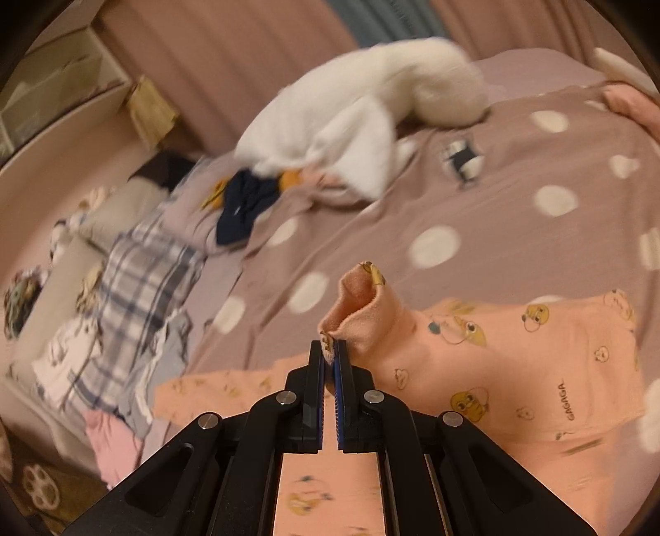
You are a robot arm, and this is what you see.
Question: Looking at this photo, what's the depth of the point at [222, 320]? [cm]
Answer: 44.3

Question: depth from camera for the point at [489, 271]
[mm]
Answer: 238

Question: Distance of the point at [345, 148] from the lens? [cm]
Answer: 38.7

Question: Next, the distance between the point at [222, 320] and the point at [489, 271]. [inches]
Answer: 17.1

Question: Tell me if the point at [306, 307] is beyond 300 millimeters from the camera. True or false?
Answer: true

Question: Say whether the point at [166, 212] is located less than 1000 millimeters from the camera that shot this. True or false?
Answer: true

